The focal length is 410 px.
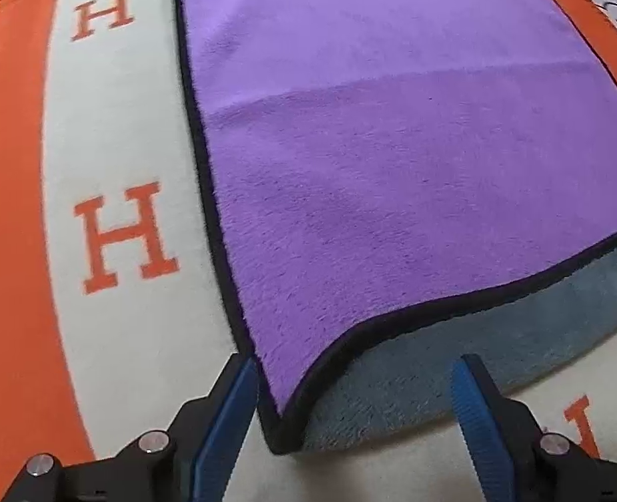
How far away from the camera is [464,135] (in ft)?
0.634

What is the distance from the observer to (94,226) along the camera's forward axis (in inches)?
6.75

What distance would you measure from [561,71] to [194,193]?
0.244 m

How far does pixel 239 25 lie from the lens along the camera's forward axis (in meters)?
0.210

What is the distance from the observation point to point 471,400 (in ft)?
0.288

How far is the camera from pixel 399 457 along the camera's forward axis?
0.145 m

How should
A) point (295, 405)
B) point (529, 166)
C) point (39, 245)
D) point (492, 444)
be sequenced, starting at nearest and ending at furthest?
1. point (492, 444)
2. point (295, 405)
3. point (39, 245)
4. point (529, 166)

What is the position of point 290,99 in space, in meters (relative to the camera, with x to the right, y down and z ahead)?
(-0.010, -0.074, 0.194)

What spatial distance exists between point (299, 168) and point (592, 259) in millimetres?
150

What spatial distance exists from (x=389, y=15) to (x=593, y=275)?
19.0 cm

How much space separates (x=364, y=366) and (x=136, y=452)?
0.081m

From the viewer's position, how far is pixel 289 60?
0.664ft

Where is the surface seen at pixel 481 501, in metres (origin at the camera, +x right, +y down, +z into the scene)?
(0.070, 0.106, 0.138)

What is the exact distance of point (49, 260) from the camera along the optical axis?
6.49 inches

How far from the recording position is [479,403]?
0.082 meters

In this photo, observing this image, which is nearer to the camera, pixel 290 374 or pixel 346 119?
pixel 290 374

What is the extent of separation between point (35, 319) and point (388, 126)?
191 mm

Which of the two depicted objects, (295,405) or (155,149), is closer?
(295,405)

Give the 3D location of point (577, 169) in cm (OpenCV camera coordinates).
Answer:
(15.0, -4.7, 19.2)

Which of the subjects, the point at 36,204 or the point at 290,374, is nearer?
the point at 290,374

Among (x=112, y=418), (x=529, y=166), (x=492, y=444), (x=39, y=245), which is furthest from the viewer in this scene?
(x=529, y=166)

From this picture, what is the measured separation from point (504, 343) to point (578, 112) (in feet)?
0.550

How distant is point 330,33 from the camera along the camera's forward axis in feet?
0.693
